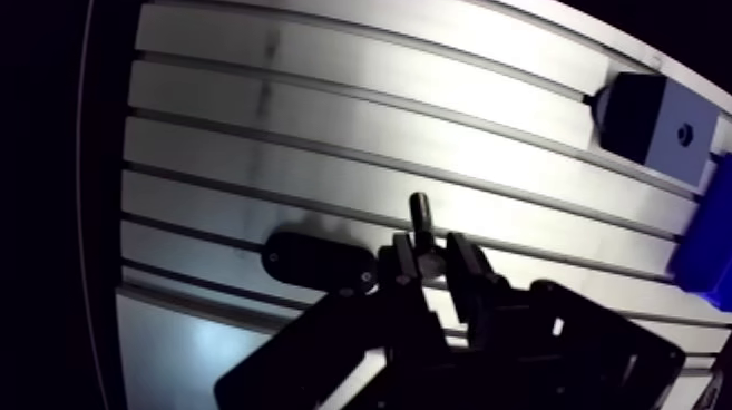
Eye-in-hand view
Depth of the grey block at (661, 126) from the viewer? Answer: That's 27.2cm.
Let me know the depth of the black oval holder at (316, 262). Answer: It's roughly 35.7cm from the lens.
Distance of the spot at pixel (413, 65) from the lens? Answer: That's 32.4cm.
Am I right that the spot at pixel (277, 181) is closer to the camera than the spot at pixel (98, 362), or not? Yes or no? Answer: Yes.
